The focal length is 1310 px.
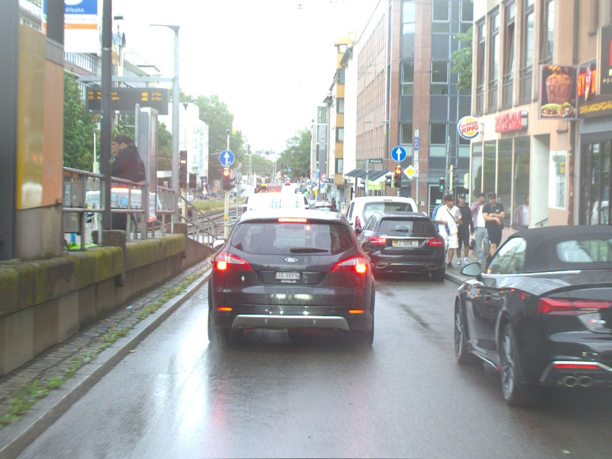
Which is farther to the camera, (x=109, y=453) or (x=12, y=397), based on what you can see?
(x=12, y=397)

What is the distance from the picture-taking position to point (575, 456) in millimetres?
8579

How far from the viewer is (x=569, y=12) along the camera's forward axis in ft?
87.7

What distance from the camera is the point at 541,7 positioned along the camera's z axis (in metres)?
30.7

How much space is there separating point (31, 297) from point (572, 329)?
4.24m

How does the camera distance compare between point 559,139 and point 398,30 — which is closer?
point 559,139

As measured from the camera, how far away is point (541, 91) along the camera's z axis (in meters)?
29.3

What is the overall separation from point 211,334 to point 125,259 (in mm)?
2931

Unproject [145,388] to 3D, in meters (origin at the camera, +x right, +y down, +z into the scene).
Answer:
(-1.34, 1.33, 11.00)

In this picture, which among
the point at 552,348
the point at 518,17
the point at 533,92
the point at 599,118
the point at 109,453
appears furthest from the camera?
the point at 518,17

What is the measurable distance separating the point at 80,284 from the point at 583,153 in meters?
14.1

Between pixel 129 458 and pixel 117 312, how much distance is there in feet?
26.5

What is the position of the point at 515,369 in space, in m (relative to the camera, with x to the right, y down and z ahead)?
(1.66, 1.10, 10.40)

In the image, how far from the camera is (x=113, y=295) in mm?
15778

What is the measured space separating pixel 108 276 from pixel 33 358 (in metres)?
3.52

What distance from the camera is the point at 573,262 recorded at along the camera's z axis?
9.29 metres

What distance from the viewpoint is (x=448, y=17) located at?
75659 mm

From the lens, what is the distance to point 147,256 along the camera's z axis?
18.3m

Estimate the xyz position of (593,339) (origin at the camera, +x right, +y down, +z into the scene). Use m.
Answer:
(2.03, 0.77, 9.26)

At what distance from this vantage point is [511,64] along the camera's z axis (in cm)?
3404

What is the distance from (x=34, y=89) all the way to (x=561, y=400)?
16.6ft

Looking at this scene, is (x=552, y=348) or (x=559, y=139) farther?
(x=559, y=139)

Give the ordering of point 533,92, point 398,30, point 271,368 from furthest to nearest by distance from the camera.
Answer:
point 398,30 → point 533,92 → point 271,368
